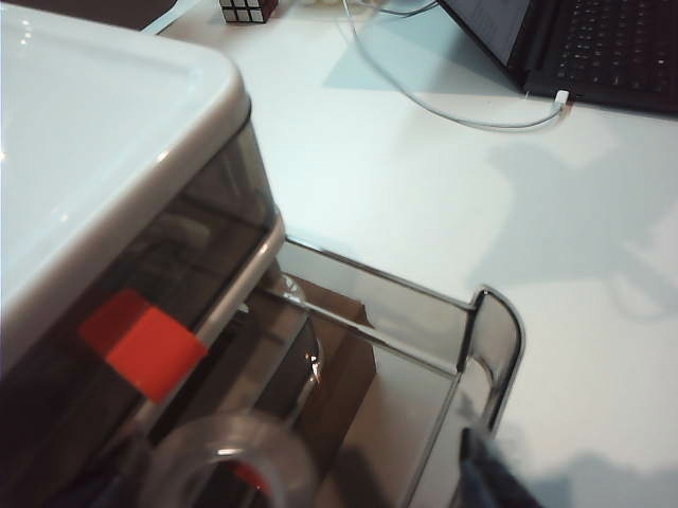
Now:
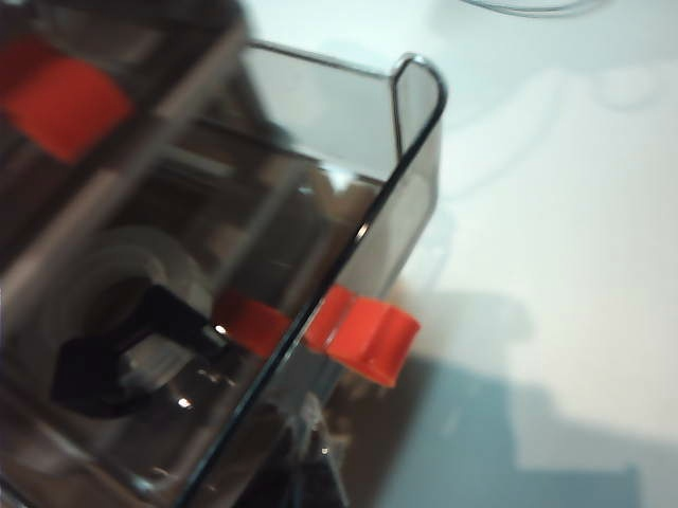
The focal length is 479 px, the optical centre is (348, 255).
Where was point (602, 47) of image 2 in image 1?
[549, 161]
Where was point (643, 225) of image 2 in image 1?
[592, 331]
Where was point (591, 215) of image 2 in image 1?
[547, 320]
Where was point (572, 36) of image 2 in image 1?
[524, 150]
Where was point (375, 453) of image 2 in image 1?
out of view
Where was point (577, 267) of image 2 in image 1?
[538, 370]
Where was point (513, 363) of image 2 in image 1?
hidden
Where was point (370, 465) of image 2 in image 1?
out of view
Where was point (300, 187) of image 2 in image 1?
[303, 332]
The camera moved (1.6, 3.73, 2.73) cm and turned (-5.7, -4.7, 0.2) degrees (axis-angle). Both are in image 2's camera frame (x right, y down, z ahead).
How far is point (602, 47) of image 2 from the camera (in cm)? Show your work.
Match in image 1: (549, 161)
Lens distortion: small
Without the rotation = (549, 161) rotated by (5.7, 4.7, -0.2) degrees = (603, 105)
Shift in y = 105 - 47 = 58 px
Pixels from centre = 105 - 255 = -150 px
Depth = (focal length * move down - pixels from centre * move ahead) / shift = (479 * 3.73 - (-150) * 2.73) / 58 = (1786.67 - (-409.5)) / 58 = 2196.17 / 58 = 37.9 cm
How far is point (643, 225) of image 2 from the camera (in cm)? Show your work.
Match in image 1: (592, 331)
Lens distortion: small
Without the rotation = (592, 331) rotated by (5.7, 4.7, -0.2) degrees = (641, 284)
Shift in y = 284 - 225 = 59 px
Pixels from centre = 284 - 255 = 29 px
Depth = (focal length * move down - pixels from centre * move ahead) / shift = (479 * 3.73 - 29 * 2.73) / 59 = (1786.67 - 79.17) / 59 = 1707.5 / 59 = 28.9 cm
